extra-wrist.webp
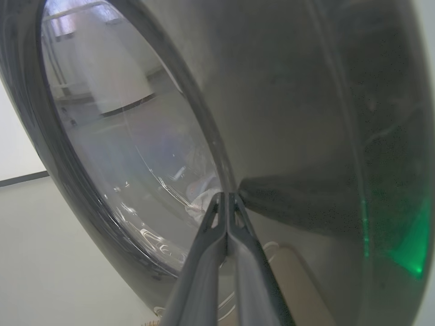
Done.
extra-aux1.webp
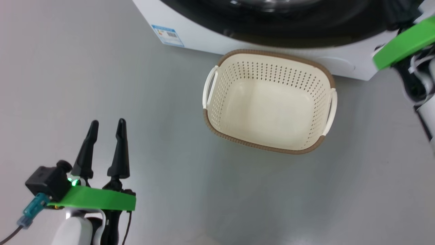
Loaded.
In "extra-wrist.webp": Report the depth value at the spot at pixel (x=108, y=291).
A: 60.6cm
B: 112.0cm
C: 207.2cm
A

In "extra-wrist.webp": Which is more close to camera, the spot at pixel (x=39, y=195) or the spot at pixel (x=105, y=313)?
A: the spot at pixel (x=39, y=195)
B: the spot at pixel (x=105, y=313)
B

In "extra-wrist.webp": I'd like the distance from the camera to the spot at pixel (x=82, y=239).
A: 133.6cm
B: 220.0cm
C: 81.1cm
C

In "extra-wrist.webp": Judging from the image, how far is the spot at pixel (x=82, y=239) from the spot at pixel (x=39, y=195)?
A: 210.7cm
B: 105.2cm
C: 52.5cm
C

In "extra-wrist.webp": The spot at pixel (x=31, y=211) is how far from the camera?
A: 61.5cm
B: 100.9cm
B

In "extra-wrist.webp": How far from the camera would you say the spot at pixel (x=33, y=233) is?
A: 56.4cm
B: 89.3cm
B

